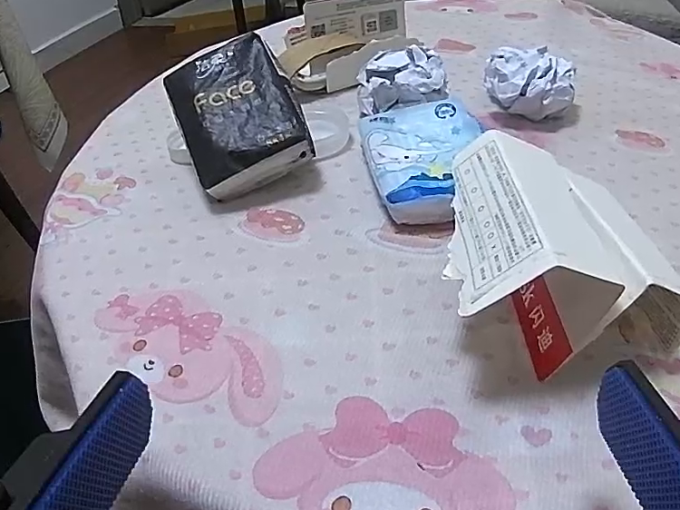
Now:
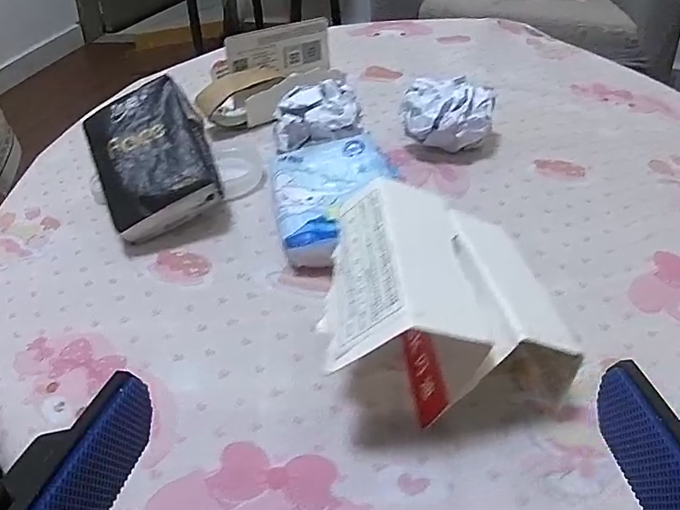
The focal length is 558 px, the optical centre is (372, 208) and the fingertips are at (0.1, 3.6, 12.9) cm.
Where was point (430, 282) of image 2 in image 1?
[561, 227]
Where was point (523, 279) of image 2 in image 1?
[635, 232]
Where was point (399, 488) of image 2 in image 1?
[523, 440]
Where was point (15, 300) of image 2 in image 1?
[92, 258]
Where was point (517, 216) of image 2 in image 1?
[608, 181]
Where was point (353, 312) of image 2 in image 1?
[484, 256]
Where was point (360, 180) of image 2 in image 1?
[455, 140]
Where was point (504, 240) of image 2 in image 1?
[610, 198]
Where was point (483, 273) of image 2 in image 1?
[602, 224]
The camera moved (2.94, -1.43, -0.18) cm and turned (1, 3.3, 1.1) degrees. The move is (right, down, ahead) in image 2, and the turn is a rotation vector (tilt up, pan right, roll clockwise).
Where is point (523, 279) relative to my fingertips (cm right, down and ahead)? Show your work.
Match in image 1: (635, 232)
Lens distortion: too large to triangulate
Depth by eye ≈ 18.6 cm
Right of the camera ≈ 5.2 cm
Down from the camera ≈ 2.4 cm
From the fingertips = (right, down, depth) - fingertips = (5.2, 2.4, 18.6) - (0.1, 3.6, 12.9) = (5.1, -1.2, 5.7) cm
If I closed now, would that point be between the fingertips? no
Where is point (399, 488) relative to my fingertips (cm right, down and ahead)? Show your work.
Match in image 1: (523, 440)
Lens distortion: too large to triangulate
Depth by eye ≈ 15.5 cm
Right of the camera ≈ 0.8 cm
Down from the camera ≈ 8.5 cm
From the fingertips = (right, down, depth) - fingertips = (0.8, 8.5, 15.5) - (0.1, 3.6, 12.9) = (0.7, 4.9, 2.6) cm
If I closed now, would that point be between the fingertips? no
